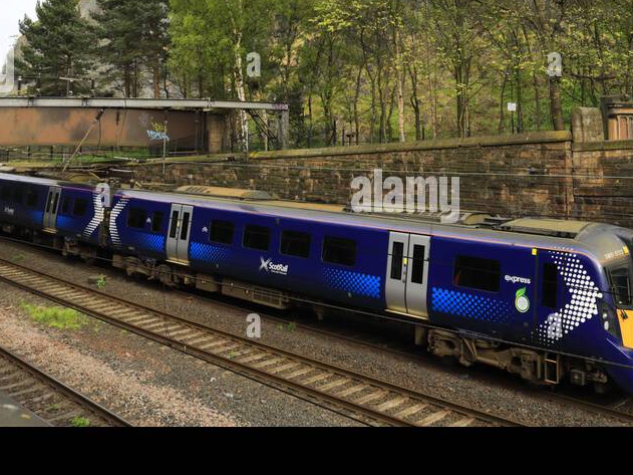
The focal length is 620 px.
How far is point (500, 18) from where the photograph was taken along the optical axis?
20654 mm

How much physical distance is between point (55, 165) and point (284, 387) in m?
23.6

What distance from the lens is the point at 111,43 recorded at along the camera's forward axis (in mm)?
51187

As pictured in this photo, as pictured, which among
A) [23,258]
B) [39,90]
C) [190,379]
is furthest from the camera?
[39,90]

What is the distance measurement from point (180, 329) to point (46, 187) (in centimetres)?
1152

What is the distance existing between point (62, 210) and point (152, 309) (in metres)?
8.30

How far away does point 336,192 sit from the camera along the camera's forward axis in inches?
864

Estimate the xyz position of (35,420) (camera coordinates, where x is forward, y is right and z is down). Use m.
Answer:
(6.40, -2.64, 1.75)

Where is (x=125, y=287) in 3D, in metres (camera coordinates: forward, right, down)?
(19.14, -5.43, 1.47)

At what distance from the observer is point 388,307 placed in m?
12.7

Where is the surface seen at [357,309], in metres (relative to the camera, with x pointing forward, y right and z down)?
(13.74, 0.94, 1.59)

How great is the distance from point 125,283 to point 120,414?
396 inches

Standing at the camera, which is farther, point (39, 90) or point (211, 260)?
point (39, 90)

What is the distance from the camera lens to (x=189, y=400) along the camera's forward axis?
10.6m

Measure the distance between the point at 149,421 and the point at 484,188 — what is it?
10.9 metres

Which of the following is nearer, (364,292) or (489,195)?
(364,292)

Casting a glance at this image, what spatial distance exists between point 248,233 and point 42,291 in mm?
6488

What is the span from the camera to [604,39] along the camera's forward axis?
65.3 feet

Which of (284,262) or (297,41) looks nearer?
(284,262)

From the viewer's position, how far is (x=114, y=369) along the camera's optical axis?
40.0 ft

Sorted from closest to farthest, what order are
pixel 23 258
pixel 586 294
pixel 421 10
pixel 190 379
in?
pixel 586 294 < pixel 190 379 < pixel 23 258 < pixel 421 10

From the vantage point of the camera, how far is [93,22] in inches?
3262

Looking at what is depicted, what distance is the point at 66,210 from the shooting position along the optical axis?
2244cm
